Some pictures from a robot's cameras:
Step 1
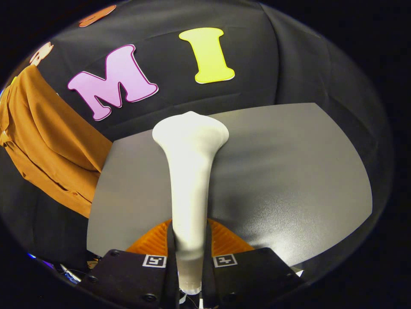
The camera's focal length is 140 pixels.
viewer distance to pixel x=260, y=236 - 0.125 m.
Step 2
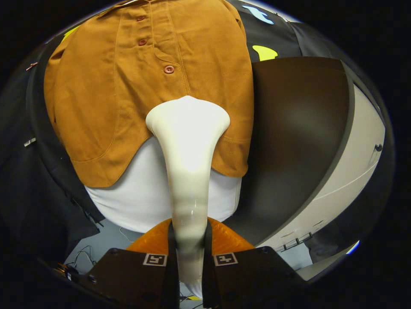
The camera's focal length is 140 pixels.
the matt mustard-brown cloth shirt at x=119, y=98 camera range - 0.165 m.
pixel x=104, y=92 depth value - 0.152 m.
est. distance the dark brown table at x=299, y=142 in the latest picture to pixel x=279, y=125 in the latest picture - 0.038 m.
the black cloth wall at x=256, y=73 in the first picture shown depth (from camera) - 0.497 m.
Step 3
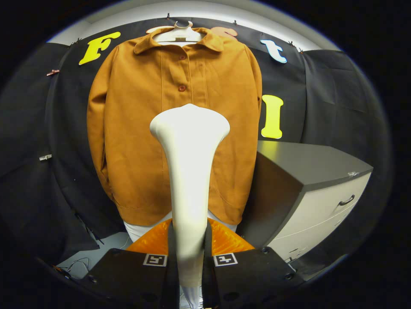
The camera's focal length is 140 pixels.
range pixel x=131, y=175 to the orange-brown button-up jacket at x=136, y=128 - 0.117 m.
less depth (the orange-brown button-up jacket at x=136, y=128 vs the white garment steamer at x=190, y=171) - The white garment steamer.
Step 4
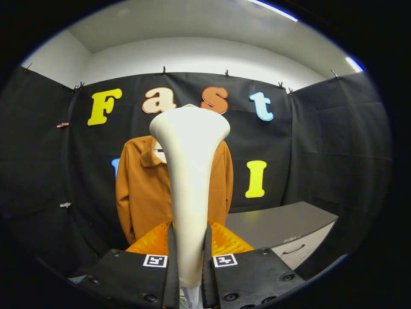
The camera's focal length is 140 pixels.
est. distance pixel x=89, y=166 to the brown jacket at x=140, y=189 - 0.623 m.
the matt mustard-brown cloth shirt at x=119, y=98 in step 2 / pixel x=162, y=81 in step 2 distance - 0.071 m.
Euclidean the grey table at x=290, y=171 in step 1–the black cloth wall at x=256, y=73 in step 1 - 0.566 m.
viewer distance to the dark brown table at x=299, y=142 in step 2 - 0.122 m.
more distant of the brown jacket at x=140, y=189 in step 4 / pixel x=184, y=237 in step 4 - The brown jacket at x=140, y=189 in step 4.
